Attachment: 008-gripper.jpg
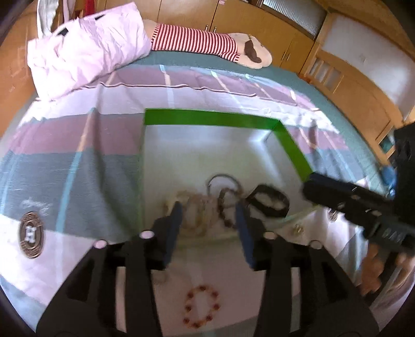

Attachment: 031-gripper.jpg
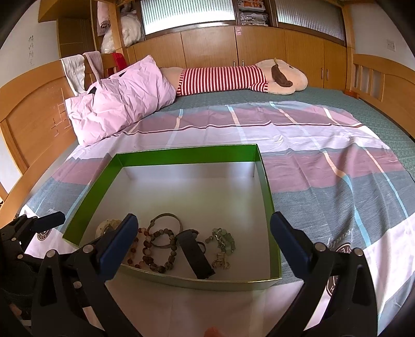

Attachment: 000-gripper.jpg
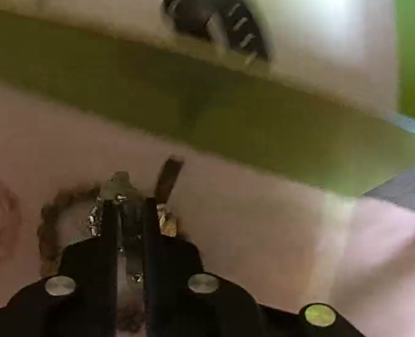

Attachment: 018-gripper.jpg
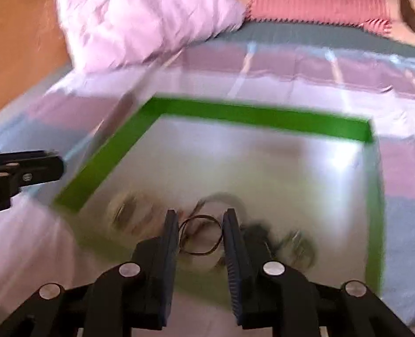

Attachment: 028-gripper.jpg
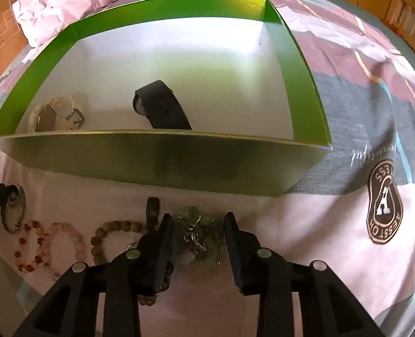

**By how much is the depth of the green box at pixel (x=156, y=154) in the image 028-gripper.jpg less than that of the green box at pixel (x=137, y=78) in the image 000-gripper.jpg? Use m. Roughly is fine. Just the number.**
0.04

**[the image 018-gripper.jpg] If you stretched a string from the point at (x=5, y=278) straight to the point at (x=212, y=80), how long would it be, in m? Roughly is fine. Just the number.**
0.49

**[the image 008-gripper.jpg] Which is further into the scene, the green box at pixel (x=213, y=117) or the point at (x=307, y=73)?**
point at (x=307, y=73)

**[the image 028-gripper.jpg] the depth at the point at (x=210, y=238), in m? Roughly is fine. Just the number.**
0.12

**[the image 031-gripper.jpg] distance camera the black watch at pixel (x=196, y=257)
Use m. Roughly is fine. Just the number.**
0.14

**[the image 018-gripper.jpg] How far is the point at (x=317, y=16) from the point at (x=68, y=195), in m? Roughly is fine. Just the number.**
0.94

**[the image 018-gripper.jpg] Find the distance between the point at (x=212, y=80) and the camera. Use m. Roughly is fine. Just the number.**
0.52

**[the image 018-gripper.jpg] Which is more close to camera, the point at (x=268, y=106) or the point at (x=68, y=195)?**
point at (x=68, y=195)

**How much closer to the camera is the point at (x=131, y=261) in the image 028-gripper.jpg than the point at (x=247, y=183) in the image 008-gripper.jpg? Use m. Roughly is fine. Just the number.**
0.21

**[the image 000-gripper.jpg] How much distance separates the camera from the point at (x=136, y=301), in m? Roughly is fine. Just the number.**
0.15

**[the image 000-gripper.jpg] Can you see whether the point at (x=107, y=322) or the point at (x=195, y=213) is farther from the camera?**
point at (x=195, y=213)

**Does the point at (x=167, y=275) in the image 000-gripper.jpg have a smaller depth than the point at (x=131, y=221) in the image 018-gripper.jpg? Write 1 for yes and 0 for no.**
1

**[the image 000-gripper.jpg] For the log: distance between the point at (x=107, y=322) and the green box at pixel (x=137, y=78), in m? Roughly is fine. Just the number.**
0.08

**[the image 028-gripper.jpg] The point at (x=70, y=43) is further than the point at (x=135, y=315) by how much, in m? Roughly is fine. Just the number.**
0.13

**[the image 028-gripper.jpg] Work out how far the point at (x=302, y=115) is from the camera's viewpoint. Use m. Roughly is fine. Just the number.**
0.09

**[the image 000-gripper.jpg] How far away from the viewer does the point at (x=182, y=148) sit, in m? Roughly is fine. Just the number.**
0.17

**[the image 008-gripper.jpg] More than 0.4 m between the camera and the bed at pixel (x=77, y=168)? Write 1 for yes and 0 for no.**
0

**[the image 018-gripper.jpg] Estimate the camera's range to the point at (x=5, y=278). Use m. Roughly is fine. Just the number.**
0.23

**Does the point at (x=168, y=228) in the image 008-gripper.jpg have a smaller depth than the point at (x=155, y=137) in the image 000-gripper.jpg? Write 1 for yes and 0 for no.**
1

